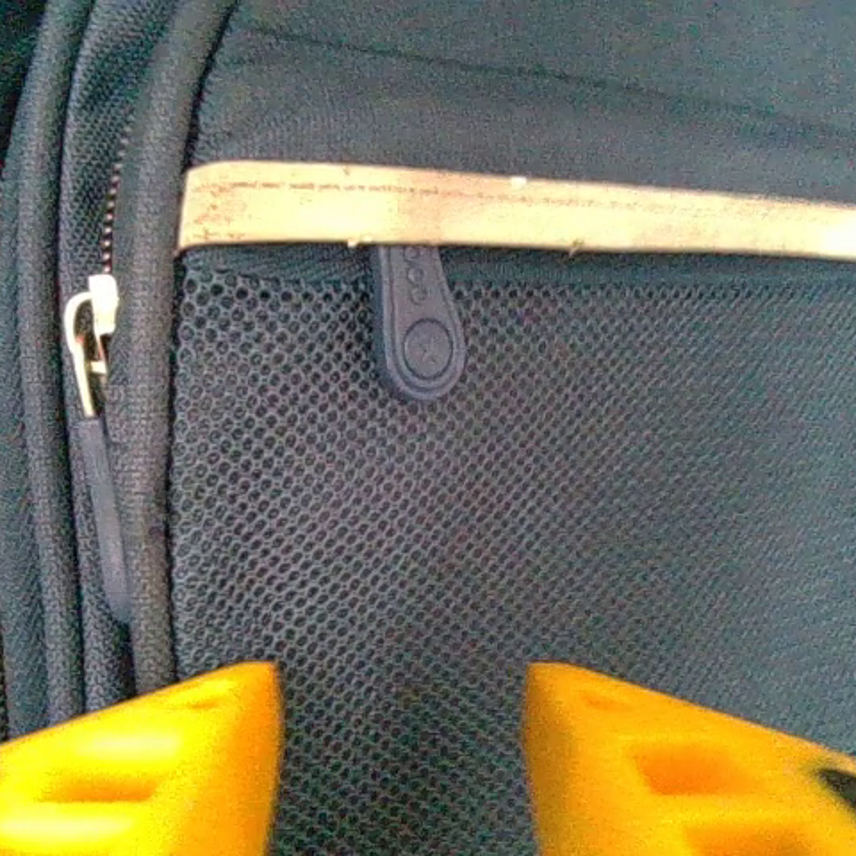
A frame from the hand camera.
In the camera on the hand, the zip at column 90, row 348 is how much up or down from the gripper center line? (Unit: cm) 4.3 cm up
Say whether the arm needs to shift left or right to align with the zip at column 90, row 348. left
camera to the zip at column 90, row 348 distance pls
(Unit: cm) 9.0 cm
